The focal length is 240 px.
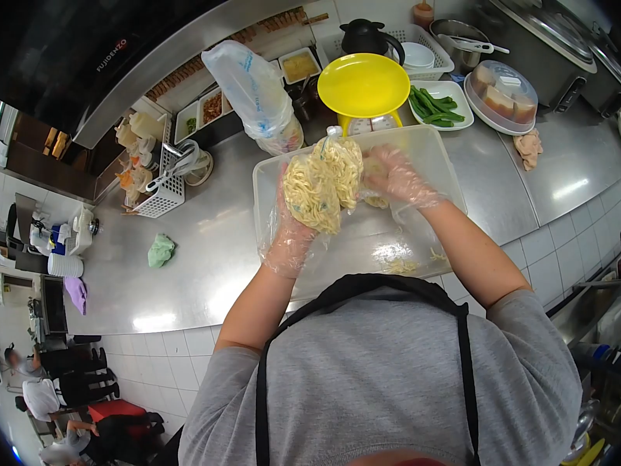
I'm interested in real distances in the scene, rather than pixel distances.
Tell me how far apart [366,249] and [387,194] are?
139mm

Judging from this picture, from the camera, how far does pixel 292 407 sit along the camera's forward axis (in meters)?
0.156

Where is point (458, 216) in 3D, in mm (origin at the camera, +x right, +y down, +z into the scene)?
(205, -24, 284)

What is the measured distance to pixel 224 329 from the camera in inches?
12.52

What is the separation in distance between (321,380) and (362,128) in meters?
0.444

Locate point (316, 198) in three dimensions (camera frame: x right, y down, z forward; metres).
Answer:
(0.007, -0.042, 0.288)

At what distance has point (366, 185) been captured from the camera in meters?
0.361

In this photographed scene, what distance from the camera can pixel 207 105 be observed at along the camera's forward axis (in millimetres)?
591

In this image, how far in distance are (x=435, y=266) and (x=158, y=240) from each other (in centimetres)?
71.1

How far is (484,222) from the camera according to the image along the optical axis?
1.293 feet

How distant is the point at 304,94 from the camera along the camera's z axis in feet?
1.608

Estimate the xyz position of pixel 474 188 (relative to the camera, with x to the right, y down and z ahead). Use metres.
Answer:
(0.351, -0.096, 0.416)

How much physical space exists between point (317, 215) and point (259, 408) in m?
0.231

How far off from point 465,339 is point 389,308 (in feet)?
0.291

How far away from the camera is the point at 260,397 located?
0.560ft

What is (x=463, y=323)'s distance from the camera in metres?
0.168

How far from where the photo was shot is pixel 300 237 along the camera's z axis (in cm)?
35.3
